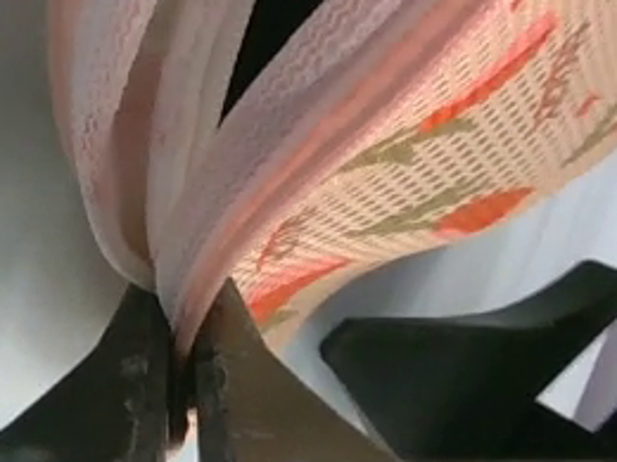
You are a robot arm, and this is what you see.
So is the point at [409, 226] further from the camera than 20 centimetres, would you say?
no
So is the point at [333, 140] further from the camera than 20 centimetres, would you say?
no
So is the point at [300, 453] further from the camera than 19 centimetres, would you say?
no
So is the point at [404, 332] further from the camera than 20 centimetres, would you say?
yes
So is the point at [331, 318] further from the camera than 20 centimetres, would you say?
yes
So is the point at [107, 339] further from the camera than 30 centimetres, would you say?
no
